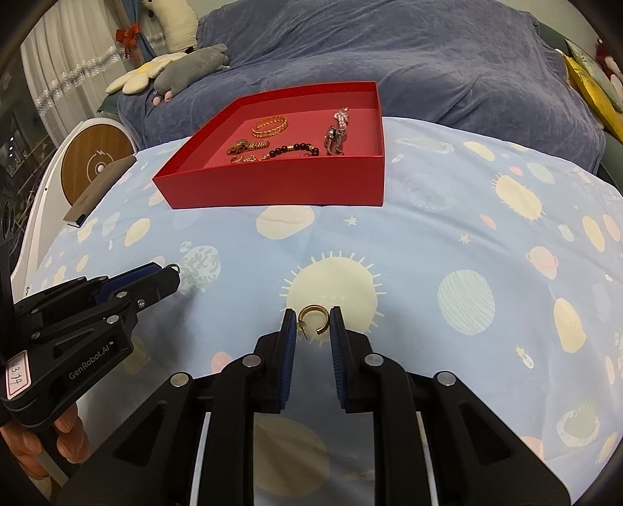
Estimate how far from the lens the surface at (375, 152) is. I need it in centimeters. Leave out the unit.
24.4
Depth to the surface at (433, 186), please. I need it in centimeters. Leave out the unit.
19.9
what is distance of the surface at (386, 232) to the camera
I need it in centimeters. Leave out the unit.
17.9
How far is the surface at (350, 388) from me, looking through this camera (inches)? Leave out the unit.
2.7
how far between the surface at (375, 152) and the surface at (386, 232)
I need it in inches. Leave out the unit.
4.6
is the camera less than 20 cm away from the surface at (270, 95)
No.
